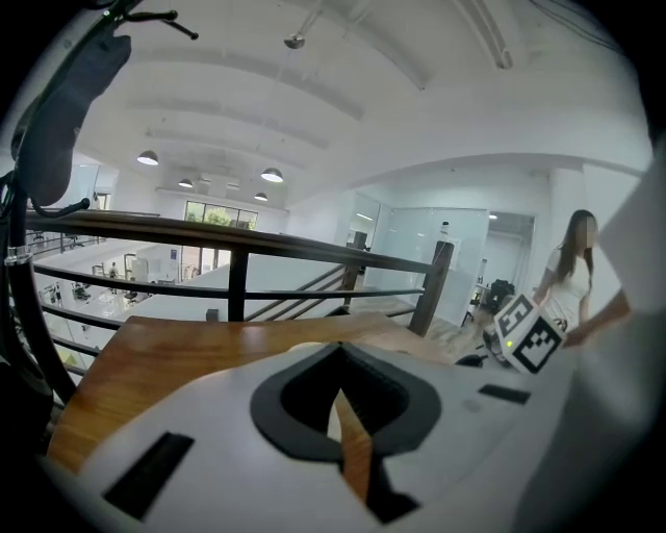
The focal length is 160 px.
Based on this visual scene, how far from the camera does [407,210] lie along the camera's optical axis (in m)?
3.78

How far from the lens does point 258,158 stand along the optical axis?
12.538 ft

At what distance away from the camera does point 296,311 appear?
2189mm

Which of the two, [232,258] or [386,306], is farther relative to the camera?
[386,306]

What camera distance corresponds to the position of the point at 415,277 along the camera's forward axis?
3409mm

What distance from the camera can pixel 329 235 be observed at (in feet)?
11.49

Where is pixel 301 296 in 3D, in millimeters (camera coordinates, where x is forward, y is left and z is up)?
(677, 149, -134)

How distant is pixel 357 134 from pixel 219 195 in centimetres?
473.8

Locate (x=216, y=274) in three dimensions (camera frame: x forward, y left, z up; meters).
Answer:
(1.568, 1.364, -0.098)

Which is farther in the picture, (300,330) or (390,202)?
(390,202)

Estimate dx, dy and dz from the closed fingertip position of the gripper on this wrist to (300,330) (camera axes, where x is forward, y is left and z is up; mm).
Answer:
(387, 124, -163)

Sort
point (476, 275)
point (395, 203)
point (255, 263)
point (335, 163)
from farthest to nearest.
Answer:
point (395, 203)
point (335, 163)
point (476, 275)
point (255, 263)

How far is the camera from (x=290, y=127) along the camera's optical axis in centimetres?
280.0

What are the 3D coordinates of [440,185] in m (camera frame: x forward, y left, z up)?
(2.930, -2.379, 1.809)

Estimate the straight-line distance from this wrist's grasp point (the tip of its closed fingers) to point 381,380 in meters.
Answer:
0.05

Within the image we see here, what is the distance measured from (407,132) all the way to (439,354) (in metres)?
2.50

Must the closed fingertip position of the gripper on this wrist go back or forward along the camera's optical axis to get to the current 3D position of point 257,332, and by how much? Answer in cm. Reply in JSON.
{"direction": "forward", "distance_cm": 31.9}

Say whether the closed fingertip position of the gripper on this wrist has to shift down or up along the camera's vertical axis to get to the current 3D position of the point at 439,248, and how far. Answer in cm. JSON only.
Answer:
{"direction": "up", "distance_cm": 23.1}

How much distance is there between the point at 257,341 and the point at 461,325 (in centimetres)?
376.9

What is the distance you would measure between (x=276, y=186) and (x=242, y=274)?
18.729 ft

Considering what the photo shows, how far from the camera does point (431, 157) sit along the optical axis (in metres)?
1.42

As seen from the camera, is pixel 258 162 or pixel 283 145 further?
pixel 258 162

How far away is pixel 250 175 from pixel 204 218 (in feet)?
7.11

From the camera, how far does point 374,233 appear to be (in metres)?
4.09

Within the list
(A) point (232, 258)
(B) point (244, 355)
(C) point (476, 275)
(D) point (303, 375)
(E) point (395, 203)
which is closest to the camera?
(D) point (303, 375)

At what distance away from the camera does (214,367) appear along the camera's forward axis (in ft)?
0.85

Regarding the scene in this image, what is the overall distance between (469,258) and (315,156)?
14.876 ft
